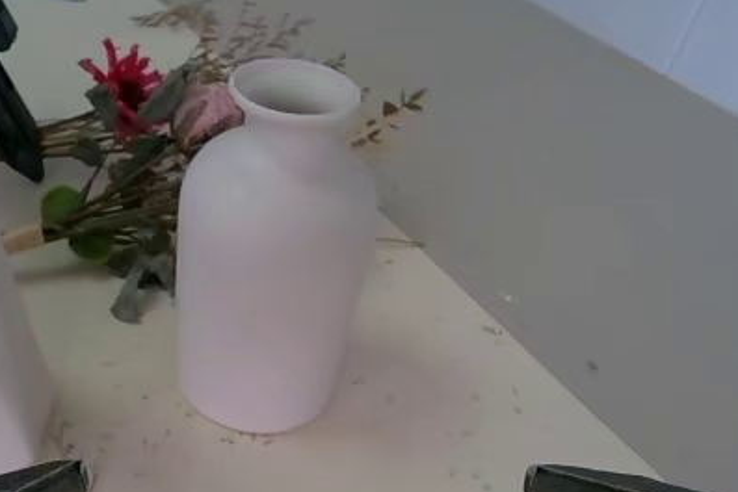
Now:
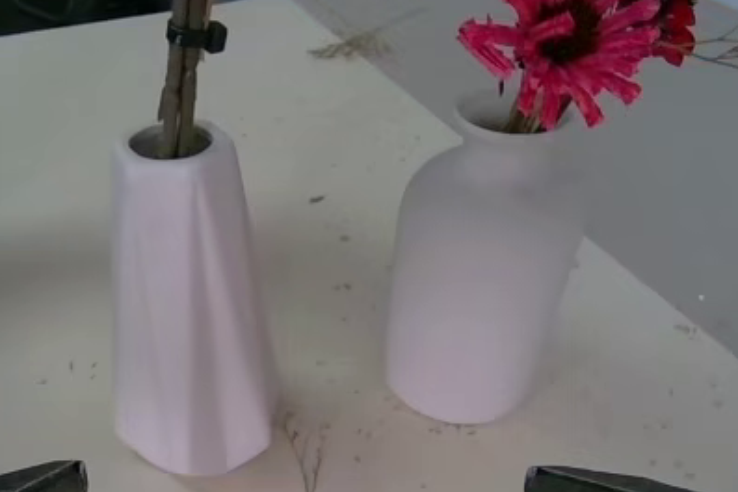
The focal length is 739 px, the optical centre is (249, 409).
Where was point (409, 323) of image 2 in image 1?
[196, 322]
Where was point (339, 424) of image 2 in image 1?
[121, 433]
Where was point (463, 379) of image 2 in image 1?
[256, 385]
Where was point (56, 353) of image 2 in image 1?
out of view
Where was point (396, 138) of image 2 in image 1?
hidden
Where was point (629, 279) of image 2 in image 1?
[442, 277]
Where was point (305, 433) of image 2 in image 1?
[81, 444]
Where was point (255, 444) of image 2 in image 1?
[14, 460]
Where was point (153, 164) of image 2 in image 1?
out of view
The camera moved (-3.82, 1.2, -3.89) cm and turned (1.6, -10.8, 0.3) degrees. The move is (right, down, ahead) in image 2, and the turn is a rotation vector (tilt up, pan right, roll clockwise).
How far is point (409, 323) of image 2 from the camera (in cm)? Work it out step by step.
Same point in image 1: (196, 322)
Lens distortion: small
With the camera's turn undone = (196, 322) rotated by (-1.6, 10.8, -0.3) degrees = (335, 343)
Shift in x = 335 - 409 = -74 px
Pixels from centre = 335 - 249 = 86 px
Depth = (focal length * move right - pixels from centre * move ahead) / shift = (739 * (-3.82) - 86 * (-3.89)) / (-74) = (-2822.98 - (-334.54)) / (-74) = -2488.44 / (-74) = 33.6 cm
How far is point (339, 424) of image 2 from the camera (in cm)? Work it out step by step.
Same point in image 1: (121, 433)
Lens distortion: small
With the camera's turn undone = (121, 433) rotated by (-1.6, 10.8, -0.3) degrees = (262, 454)
Shift in x = 262 - 339 = -77 px
Pixels from centre = 262 - 249 = 13 px
Depth = (focal length * move right - pixels from centre * move ahead) / shift = (739 * (-3.82) - 13 * (-3.89)) / (-77) = (-2822.98 - (-50.57)) / (-77) = -2772.41 / (-77) = 36.0 cm
